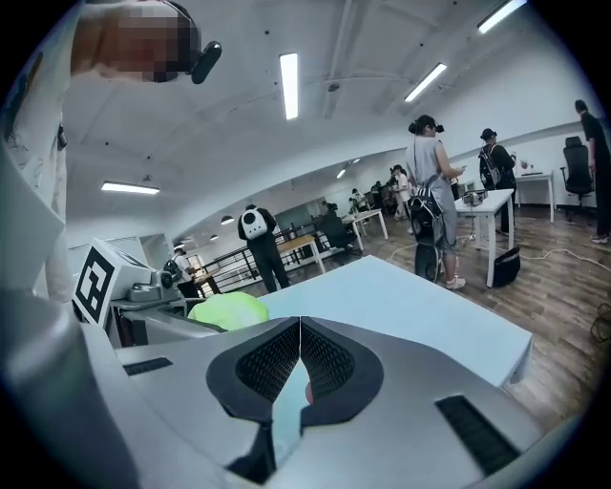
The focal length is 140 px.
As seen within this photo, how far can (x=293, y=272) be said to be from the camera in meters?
3.205

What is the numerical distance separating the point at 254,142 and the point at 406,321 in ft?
12.093

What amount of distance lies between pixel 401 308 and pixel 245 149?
11.973 feet

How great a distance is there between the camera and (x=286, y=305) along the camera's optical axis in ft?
2.049

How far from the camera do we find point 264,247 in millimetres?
2044

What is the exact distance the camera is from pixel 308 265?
332.6 centimetres

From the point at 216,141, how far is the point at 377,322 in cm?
387.9

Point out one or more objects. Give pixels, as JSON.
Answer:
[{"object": "cabbage", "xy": [230, 311]}]

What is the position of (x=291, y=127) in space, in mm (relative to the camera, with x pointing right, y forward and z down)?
(-298, 2704, -2634)

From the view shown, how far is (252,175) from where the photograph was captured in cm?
291.1

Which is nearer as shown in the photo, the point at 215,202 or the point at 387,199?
the point at 215,202

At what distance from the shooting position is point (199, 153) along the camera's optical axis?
251.3 cm

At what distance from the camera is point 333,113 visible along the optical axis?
262.6 centimetres

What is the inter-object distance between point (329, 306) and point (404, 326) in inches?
10.67

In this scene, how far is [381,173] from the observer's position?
494.6 cm

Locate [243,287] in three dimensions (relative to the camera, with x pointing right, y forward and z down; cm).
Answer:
(-160.6, 354.9, 111.2)

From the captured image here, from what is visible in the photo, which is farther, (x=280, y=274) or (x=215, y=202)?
(x=215, y=202)

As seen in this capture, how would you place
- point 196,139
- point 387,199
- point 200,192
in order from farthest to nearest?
1. point 387,199
2. point 200,192
3. point 196,139
